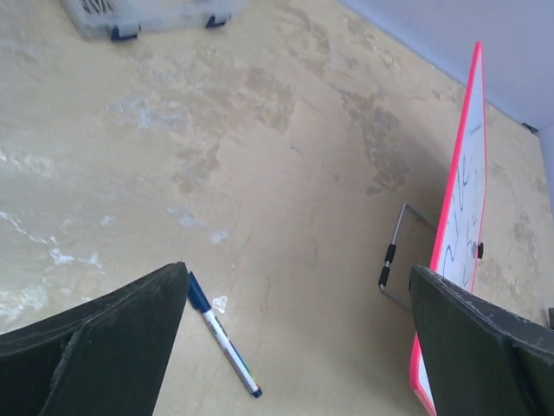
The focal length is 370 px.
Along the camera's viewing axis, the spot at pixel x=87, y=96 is 38 cm out.
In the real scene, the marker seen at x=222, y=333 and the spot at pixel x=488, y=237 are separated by 53 cm, point to point.
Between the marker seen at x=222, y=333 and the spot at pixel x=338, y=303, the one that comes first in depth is the marker seen at x=222, y=333.
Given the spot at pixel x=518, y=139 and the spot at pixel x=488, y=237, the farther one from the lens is the spot at pixel x=518, y=139.
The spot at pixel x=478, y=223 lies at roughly 54 cm from the camera.
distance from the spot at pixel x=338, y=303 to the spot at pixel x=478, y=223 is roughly 27 cm
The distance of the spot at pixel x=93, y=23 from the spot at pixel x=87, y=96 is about 7 cm.
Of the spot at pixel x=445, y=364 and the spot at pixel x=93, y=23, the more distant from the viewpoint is the spot at pixel x=93, y=23.
